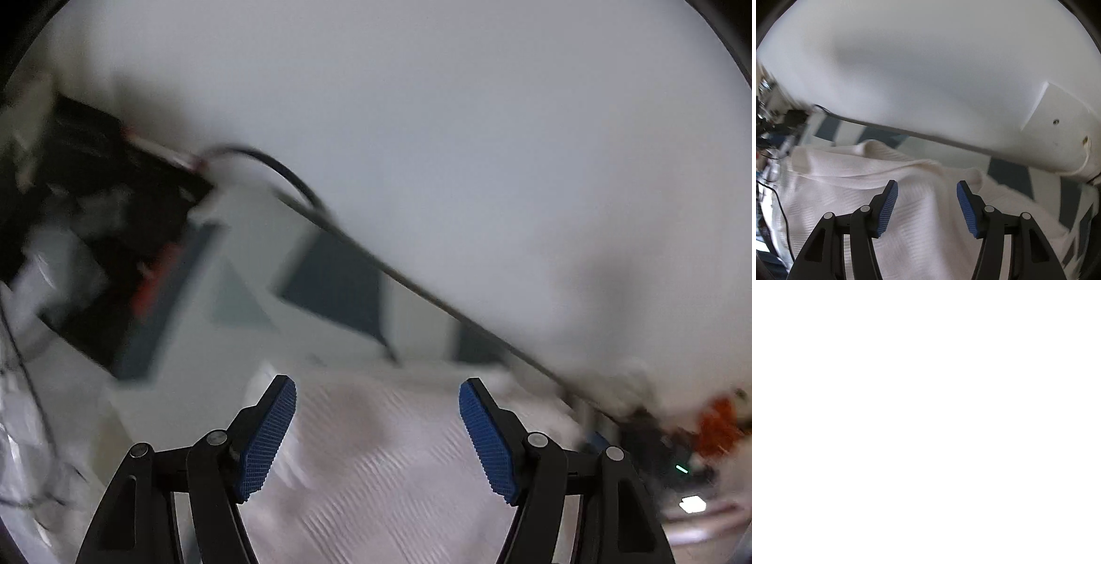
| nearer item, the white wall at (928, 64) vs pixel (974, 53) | pixel (974, 53) |
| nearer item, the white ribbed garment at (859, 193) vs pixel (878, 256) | pixel (878, 256) |
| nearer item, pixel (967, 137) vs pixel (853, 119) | pixel (967, 137) |
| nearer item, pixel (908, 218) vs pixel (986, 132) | pixel (908, 218) |
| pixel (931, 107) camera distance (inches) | 7 |
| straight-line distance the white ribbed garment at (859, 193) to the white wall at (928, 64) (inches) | 8 |
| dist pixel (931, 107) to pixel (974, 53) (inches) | 4 |
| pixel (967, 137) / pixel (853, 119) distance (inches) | 11 |
